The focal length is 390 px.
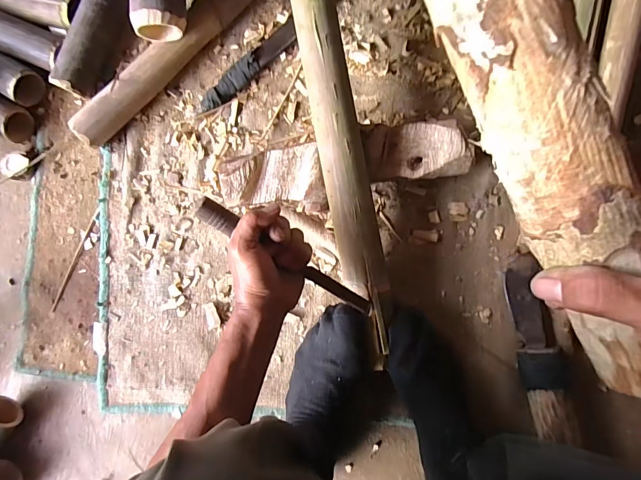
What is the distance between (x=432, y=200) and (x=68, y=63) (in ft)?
1.84

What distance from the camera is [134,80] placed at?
531 millimetres

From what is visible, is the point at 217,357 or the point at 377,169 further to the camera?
the point at 377,169

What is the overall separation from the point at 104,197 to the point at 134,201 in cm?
4.6

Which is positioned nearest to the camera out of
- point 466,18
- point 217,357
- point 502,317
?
point 466,18

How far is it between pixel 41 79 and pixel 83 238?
0.844 feet

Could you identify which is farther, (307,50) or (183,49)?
(183,49)

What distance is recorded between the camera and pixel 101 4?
1.767 ft

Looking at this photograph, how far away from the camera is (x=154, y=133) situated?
580 millimetres

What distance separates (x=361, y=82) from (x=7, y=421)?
697mm

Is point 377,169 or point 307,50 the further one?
point 377,169

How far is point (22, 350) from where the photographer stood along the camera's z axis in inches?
22.04

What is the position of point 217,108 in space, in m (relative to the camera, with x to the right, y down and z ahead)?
(-0.157, -0.198, 0.575)

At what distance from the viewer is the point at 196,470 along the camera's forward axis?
0.496 ft

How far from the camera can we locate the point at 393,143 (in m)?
0.53

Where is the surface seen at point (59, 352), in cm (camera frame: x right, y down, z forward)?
(-39.8, 17.2, 56.2)

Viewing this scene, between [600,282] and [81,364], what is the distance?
0.63 meters

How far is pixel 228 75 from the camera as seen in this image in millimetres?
561

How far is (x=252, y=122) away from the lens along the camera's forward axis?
0.58m

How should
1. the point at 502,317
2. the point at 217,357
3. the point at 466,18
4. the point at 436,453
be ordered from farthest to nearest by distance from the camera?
the point at 502,317
the point at 436,453
the point at 217,357
the point at 466,18

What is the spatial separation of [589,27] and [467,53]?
1.345 ft

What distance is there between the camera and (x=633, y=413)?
53.1 centimetres

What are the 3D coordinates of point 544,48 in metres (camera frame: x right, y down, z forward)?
(0.108, -0.094, 0.202)
